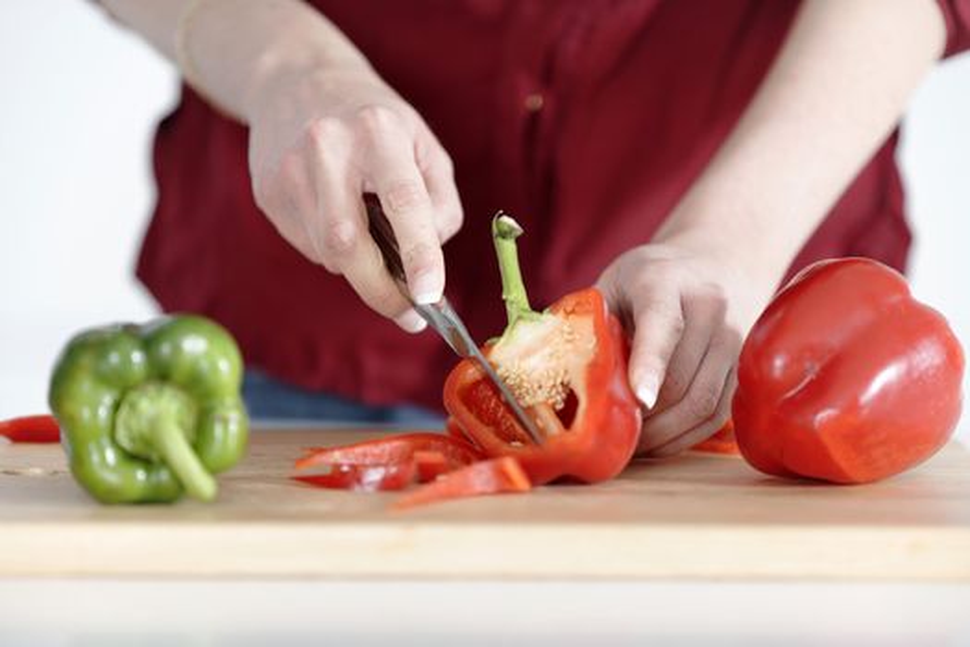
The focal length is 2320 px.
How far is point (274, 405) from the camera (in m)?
1.369
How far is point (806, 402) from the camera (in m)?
1.057
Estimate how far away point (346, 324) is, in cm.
134.5
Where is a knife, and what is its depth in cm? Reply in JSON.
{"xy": [440, 313], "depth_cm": 108.0}
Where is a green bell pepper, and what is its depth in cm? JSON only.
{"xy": [150, 409], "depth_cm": 99.1}
